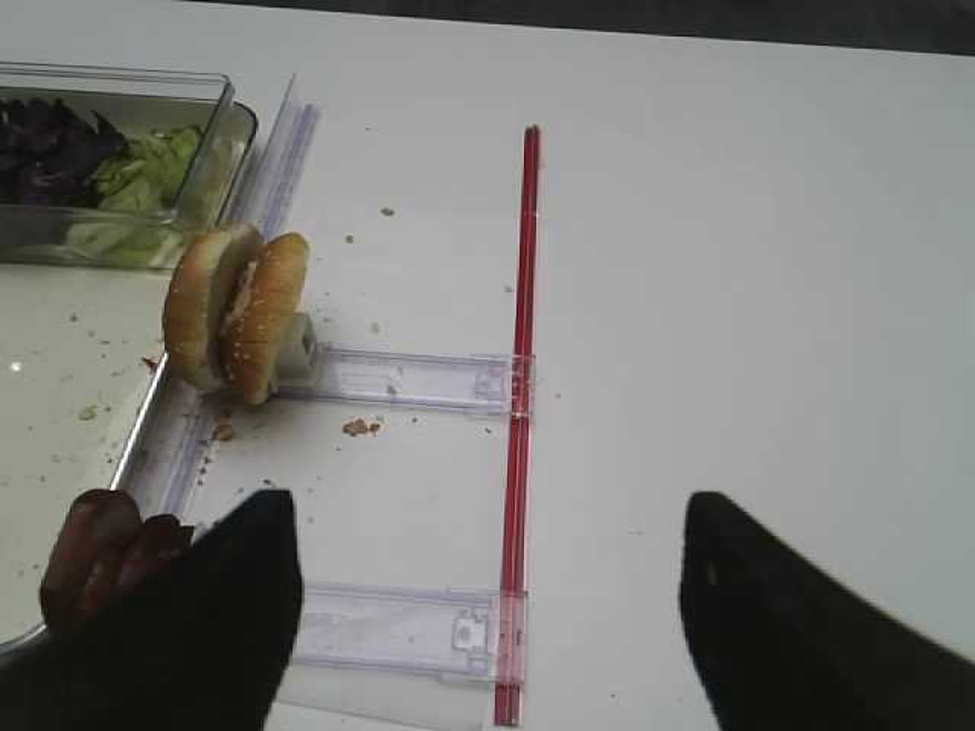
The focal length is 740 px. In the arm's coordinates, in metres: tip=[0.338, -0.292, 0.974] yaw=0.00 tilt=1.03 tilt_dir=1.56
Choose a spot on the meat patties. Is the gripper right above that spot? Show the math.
Meat patties: at (102, 558)
Where the gripper would land: below the picture
Gap right in the picture: about -0.144 m
Gap up in the picture: about 0.063 m
Picture right, in the arm's axes = (cos(yaw), sin(yaw)) = (cos(0.00), sin(0.00)) = (1.000, 0.000)
Picture up, in the arm's axes = (-sin(yaw), cos(yaw)) = (0.000, 1.000)
Move = gap right * picture right + gap up * picture up = -0.144 * (1.000, 0.000) + 0.063 * (0.000, 1.000) = (-0.144, 0.063) m
Target = tip + move = (0.338, -0.292) + (-0.144, 0.063) = (0.194, -0.229) m
Length of the move = sqrt((-0.144)^2 + 0.063^2) = 0.157 m
Lined up (within 0.02 m)? 0.157 >= 0.02, so no
